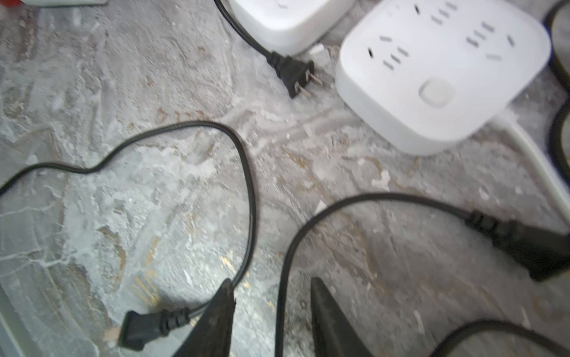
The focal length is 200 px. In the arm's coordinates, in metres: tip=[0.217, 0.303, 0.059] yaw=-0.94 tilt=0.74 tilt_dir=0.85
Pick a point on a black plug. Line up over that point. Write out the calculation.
Black plug: at (509, 237)
Spot straight below the gripper: (287, 271)
Gap right in the picture: about 0.126 m
Gap up in the picture: about 0.023 m
Picture right, in the arm's axes = (cos(yaw), sin(yaw)) = (cos(-0.94), sin(-0.94)) = (0.590, -0.808)
Picture up, in the arm's axes = (-sin(yaw), cos(yaw)) = (0.808, 0.590)
Move = gap right * picture right + gap up * picture up = 0.126 * (0.590, -0.808) + 0.023 * (0.808, 0.590) = (0.093, -0.088) m
Target = tip + move = (0.217, 0.303) + (0.093, -0.088) = (0.310, 0.215) m
Distance to move = sqrt(0.093^2 + (-0.088)^2) = 0.128 m
Already lined up (within 0.02 m)? 0.128 >= 0.02, so no
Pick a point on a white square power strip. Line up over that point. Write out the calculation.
White square power strip: at (438, 61)
Spot straight below the gripper: (287, 271)
Gap right in the picture: about 0.099 m
Gap up in the picture: about 0.120 m
Picture right, in the arm's axes = (cos(yaw), sin(yaw)) = (cos(-0.94), sin(-0.94)) = (0.590, -0.808)
Picture up, in the arm's axes = (-sin(yaw), cos(yaw)) = (0.808, 0.590)
Move = gap right * picture right + gap up * picture up = 0.099 * (0.590, -0.808) + 0.120 * (0.808, 0.590) = (0.155, -0.009) m
Target = tip + move = (0.217, 0.303) + (0.155, -0.009) = (0.372, 0.294) m
Distance to move = sqrt(0.155^2 + (-0.009)^2) = 0.155 m
Already lined up (within 0.02 m)? 0.155 >= 0.02, so no
